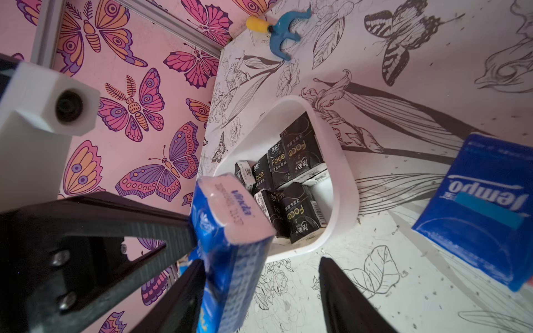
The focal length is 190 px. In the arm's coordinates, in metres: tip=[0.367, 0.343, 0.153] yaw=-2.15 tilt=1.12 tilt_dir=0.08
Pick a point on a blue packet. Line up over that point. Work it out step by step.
Blue packet: pixel (231, 231)
Spot straight below the gripper: (263, 269)
Gap right in the picture: about 0.012 m (measured parallel to the ground, though from here the point appears left of the landing spot)
Gap up in the picture: about 0.018 m
Picture right, in the arm's axes = (cos(yaw), sin(yaw)) = (cos(-2.15), sin(-2.15)) = (-0.547, -0.837)
Picture up, in the arm's axes = (-sin(yaw), cos(yaw)) = (0.837, -0.547)
Move = gap right * picture right + gap up * picture up = 0.012 * (-0.547, -0.837) + 0.018 * (0.837, -0.547) = (0.009, -0.020) m
New position = tip + move = (0.367, 0.343) + (0.009, -0.020) = (0.376, 0.323) m
Distance to move = sqrt(0.009^2 + (-0.020)^2) = 0.022 m
Lined up already (within 0.02 m)? 0.022 >= 0.02, so no
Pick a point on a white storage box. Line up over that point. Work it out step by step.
White storage box: pixel (346, 185)
Spot straight below the gripper: (263, 269)
Gap right in the picture: about -0.001 m
Gap up in the picture: about 0.055 m
Picture right, in the arm's axes = (cos(yaw), sin(yaw)) = (cos(-2.15), sin(-2.15)) = (-0.547, -0.837)
Picture up, in the arm's axes = (-sin(yaw), cos(yaw)) = (0.837, -0.547)
Move = gap right * picture right + gap up * picture up = -0.001 * (-0.547, -0.837) + 0.055 * (0.837, -0.547) = (0.047, -0.029) m
New position = tip + move = (0.367, 0.343) + (0.047, -0.029) = (0.414, 0.314) m
Distance to move = sqrt(0.047^2 + (-0.029)^2) = 0.055 m
Lined up already (within 0.02 m)? 0.055 >= 0.02, so no
